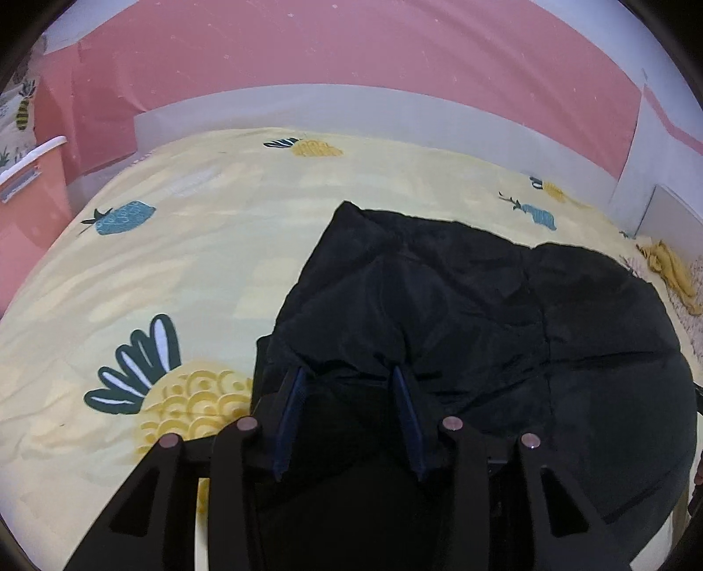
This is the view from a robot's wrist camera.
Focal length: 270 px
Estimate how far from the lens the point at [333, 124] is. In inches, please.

23.0 inches.

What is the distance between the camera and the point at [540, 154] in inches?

22.7 inches.

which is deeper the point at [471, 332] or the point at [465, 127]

The point at [465, 127].

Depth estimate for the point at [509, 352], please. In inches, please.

4.6 inches.

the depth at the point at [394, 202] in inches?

15.6 inches.

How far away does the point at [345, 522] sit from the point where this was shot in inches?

3.1 inches.

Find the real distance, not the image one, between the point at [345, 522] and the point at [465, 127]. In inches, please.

31.6 inches.

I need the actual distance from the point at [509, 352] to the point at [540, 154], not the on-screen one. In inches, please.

33.0 inches.

